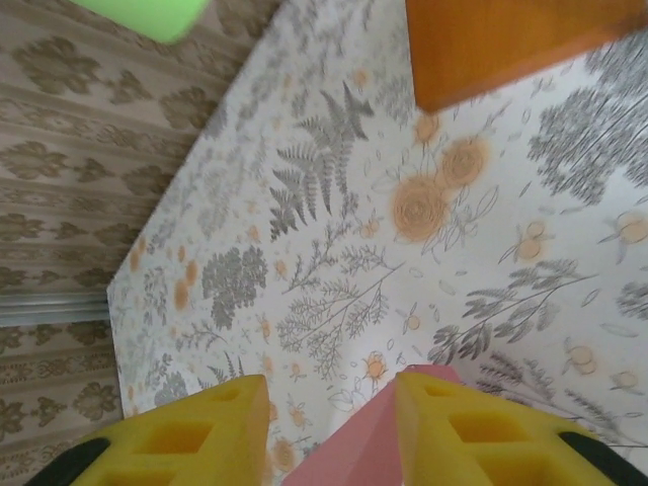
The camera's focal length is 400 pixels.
Q1. How far away from the viewer does the spot at <84, 180> sit, in mm? Number only.
A1. 524

Q2. How far apart are the spot at <322, 30> and the spot at <557, 436> in real space, point to point, in mm? Number only.
A2. 366

Q3. Could you check which is nearer to the camera, the spot at <557, 436> or the spot at <596, 34>?
A3. spot at <557, 436>

Q4. Can you tell how far the spot at <466, 317> is from the camera, in mm? Number only.
A4. 244

